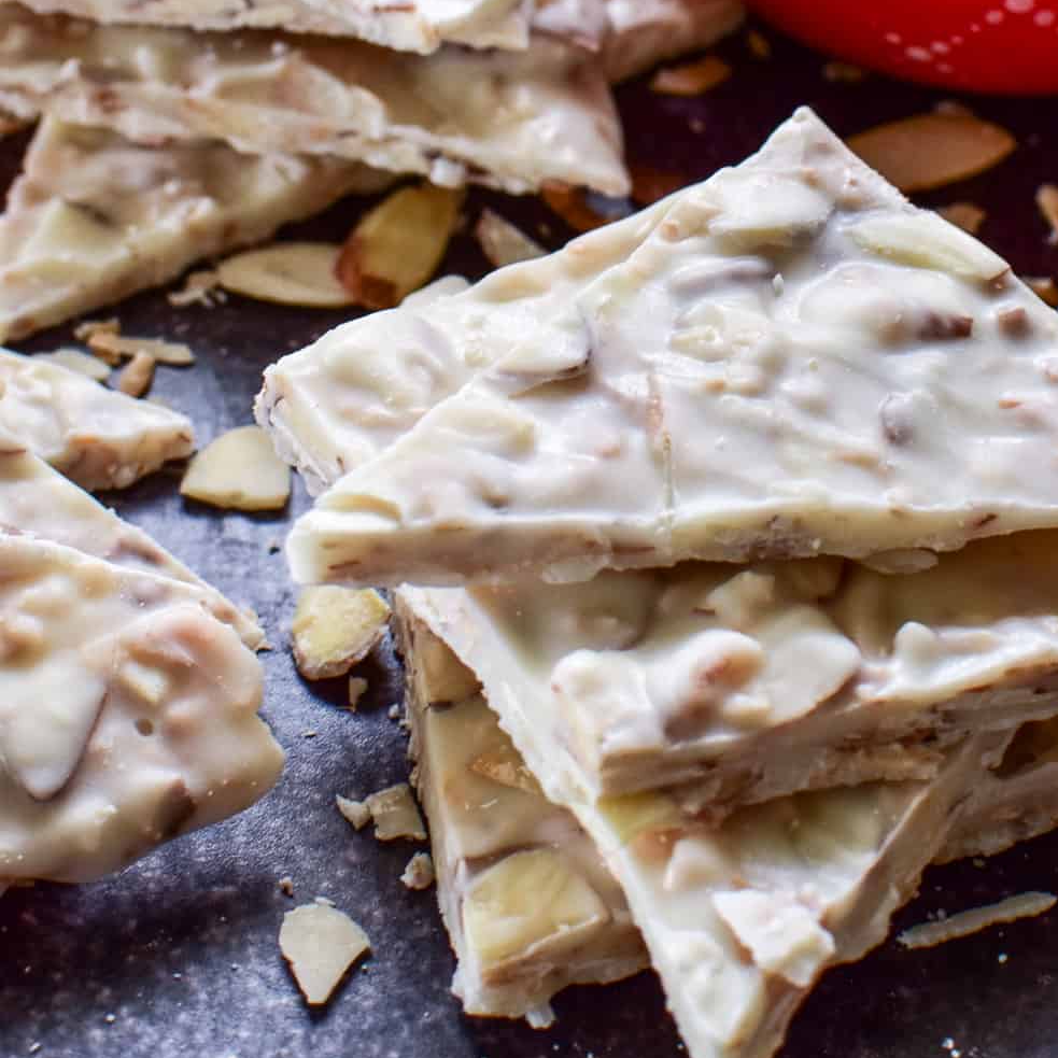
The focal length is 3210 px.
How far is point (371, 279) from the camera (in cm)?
34.7
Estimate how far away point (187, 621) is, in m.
0.292
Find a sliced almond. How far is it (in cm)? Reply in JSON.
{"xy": [932, 147], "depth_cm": 36.6}
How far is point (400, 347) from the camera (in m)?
0.301
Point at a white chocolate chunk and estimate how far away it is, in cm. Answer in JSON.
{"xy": [770, 406], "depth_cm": 28.7}
